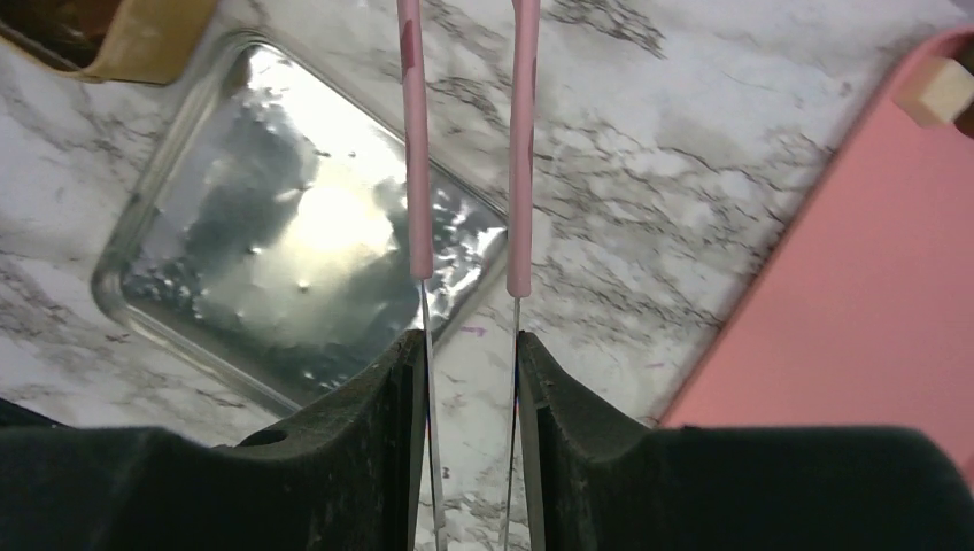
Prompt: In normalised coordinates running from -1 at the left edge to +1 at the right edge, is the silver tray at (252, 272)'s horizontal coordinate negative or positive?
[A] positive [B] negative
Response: B

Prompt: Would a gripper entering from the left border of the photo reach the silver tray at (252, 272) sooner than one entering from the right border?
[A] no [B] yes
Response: B

